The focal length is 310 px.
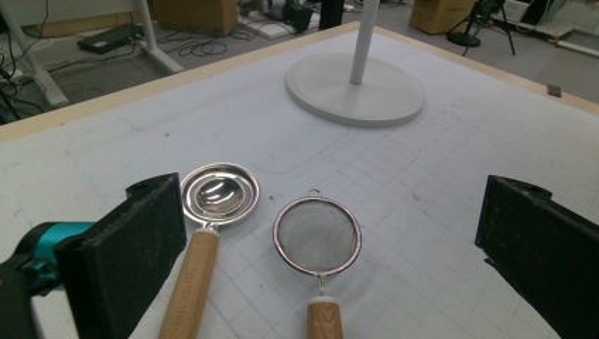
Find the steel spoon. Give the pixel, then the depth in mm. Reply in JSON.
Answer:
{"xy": [218, 192], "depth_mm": 279}

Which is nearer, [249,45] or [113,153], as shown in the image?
[113,153]

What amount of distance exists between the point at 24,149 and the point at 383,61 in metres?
0.533

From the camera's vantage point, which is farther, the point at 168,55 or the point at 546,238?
the point at 168,55

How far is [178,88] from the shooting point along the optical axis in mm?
435

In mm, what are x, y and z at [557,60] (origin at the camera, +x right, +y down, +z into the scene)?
(1933, -806, 2266)

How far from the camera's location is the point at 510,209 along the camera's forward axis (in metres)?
0.069

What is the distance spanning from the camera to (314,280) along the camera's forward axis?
23.7 cm

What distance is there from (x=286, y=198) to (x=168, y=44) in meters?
2.034

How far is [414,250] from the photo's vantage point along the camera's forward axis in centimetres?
26.4

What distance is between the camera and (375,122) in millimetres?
390

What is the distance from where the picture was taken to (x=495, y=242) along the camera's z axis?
7.2 centimetres

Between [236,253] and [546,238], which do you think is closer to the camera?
[546,238]

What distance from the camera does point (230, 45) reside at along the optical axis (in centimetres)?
201.5

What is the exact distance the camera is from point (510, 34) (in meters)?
2.628

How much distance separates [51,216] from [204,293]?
0.163 m

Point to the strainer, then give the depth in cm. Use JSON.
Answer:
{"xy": [317, 235], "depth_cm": 26.7}

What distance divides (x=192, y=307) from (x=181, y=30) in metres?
2.352

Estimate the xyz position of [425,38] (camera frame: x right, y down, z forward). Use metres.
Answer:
(1.016, -1.029, 2.423)
